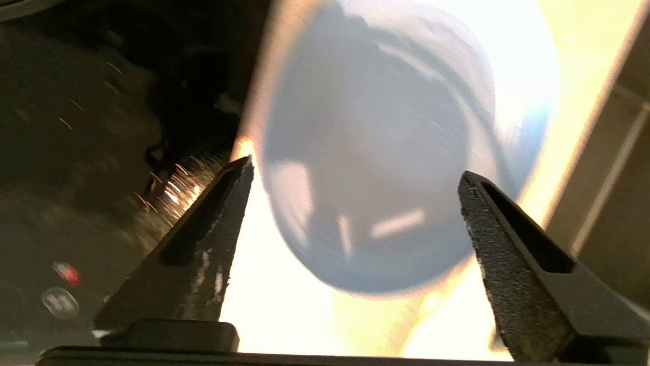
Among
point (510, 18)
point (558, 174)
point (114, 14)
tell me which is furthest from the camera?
point (558, 174)

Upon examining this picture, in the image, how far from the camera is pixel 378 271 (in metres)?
0.220

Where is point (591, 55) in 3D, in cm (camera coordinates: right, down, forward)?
(19.7, -9.9, 24.1)

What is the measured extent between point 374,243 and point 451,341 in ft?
0.464

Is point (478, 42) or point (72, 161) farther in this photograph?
point (478, 42)

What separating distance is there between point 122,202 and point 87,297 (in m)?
0.054

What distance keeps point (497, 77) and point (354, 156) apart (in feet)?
0.362

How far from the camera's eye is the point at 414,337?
265mm

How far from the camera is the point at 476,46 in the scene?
0.675 feet

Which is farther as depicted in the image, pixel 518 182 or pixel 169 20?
pixel 518 182

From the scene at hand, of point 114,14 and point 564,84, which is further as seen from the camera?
point 564,84

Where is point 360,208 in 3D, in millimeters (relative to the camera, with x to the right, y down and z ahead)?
(22, 12, 208)

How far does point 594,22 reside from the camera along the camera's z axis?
0.233 metres

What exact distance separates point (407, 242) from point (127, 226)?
6.56 inches

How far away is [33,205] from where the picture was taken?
0.494 feet

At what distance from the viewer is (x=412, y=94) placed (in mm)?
202

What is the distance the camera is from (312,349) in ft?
0.745

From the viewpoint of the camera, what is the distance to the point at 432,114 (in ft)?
0.691

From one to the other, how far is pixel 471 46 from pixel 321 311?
0.197 meters

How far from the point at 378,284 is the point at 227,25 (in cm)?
17.6

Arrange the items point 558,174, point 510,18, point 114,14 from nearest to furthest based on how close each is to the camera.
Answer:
point 114,14 → point 510,18 → point 558,174

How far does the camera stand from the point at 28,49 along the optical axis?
0.440 ft

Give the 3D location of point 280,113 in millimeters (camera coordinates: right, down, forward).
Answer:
(-24, -40, 173)
